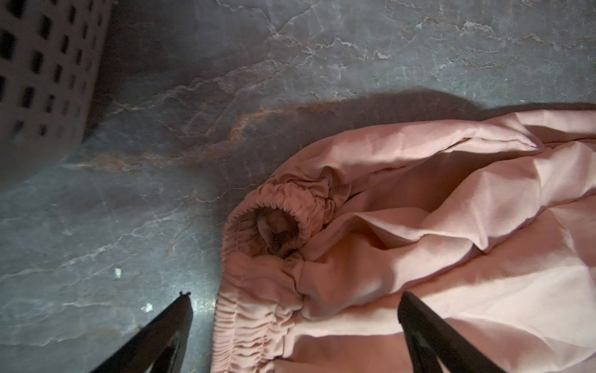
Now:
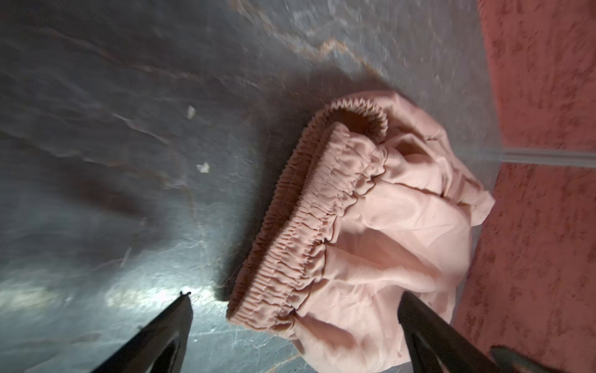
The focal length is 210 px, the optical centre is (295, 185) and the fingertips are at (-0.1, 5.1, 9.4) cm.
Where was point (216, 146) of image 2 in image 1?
[151, 286]
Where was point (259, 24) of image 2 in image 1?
[148, 165]
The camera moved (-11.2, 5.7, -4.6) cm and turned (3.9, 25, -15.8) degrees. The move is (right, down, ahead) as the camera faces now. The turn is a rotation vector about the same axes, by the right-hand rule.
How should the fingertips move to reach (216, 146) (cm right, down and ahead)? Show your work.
Match in image 1: (151, 286)
Lens distortion: small
Without the rotation = (151, 286) rotated by (-3.9, -25, 15.8) degrees = (-129, 288)
Disparity in x = -129 - 216 = -345 px
Pixels from centre = -129 - 295 = -424 px
Depth = (focal length × move right - pixels from centre × move ahead) / disparity = (210 × (-11.2) - (-424) × (-4.6)) / (-345) = (-2352 - 1950.4) / (-345) = -4302.4 / (-345) = 12.5 cm
Right of the camera = (x - centre x) × depth / focal length = (216 - 295) × 12.5 / 210 = -4.7 cm
Down from the camera = (y - centre y) × depth / focal length = (146 - 185) × 12.5 / 210 = -2.3 cm
Offset = (right, down, depth) - fingertips = (-4.7, -2.3, 12.5) - (-0.1, 5.1, 9.4) = (-4.6, -7.4, 3.1) cm
Between the fingers? no
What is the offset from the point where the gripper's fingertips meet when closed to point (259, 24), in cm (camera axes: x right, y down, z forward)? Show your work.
Match in image 1: (148, 165)
Lens distortion: small
Without the rotation = (148, 165) rotated by (-3.9, -25, 15.8) degrees = (-41, 92)
Disparity in x = -41 - 259 = -300 px
Pixels from centre = -41 - 295 = -336 px
Depth = (focal length × move right - pixels from centre × move ahead) / disparity = (210 × (-11.2) - (-336) × (-4.6)) / (-300) = (-2352 - 1545.6) / (-300) = -3897.6 / (-300) = 13.0 cm
Right of the camera ≈ -2.2 cm
Down from the camera ≈ -9.3 cm
Offset = (right, down, depth) - fingertips = (-2.2, -9.3, 13.0) - (-0.1, 5.1, 9.4) = (-2.1, -14.4, 3.6) cm
Between the fingers? no
